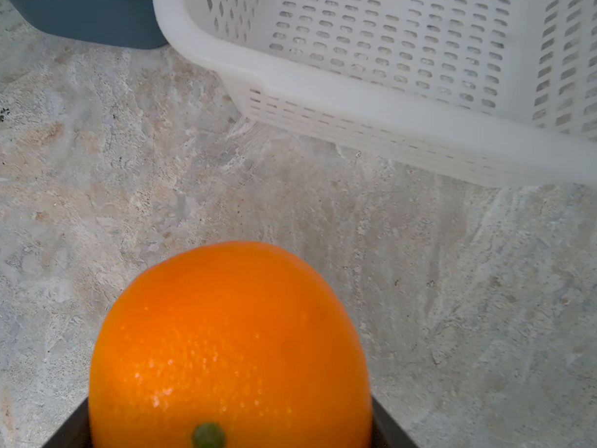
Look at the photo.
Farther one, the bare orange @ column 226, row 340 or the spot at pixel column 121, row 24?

spot at pixel column 121, row 24

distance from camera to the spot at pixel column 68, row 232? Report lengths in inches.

8.1

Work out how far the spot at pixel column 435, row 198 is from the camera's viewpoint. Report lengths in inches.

10.2

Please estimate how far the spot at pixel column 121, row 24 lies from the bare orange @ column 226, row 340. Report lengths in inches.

9.3

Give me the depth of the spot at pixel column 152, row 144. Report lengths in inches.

9.0

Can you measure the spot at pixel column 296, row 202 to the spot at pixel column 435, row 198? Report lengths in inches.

3.8

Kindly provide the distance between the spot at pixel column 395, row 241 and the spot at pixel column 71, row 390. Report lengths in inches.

9.2

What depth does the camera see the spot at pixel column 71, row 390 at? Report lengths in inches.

7.4

